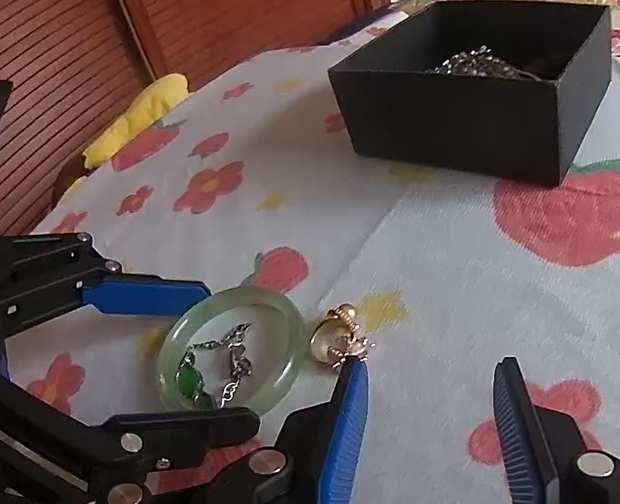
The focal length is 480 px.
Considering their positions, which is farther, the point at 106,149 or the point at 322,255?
the point at 106,149

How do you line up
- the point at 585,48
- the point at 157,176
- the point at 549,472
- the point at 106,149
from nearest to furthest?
the point at 549,472 → the point at 585,48 → the point at 157,176 → the point at 106,149

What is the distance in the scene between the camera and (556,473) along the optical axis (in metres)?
0.07

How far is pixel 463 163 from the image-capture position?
0.760 ft

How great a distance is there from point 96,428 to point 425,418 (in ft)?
0.35

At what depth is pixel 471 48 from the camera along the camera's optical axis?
1.001 feet

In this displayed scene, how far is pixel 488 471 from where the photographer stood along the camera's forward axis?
5.03 inches

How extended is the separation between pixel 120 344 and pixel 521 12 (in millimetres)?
312

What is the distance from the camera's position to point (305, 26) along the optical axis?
119.4cm

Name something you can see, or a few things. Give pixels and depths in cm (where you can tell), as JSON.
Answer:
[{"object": "ring", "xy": [337, 341]}, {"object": "yellow plush", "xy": [146, 111], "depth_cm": 66.8}]

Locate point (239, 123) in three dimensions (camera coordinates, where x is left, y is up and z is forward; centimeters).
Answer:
(6.1, 10.5, 38.6)

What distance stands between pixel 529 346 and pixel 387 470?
6.6 cm

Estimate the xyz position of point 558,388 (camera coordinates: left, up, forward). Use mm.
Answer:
(-79, -46, 137)

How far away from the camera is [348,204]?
9.85 inches

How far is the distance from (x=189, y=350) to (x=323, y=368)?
6.9 centimetres

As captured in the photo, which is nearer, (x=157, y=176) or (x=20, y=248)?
(x=20, y=248)

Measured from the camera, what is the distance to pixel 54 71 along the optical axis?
0.78 metres

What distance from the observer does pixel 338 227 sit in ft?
0.79
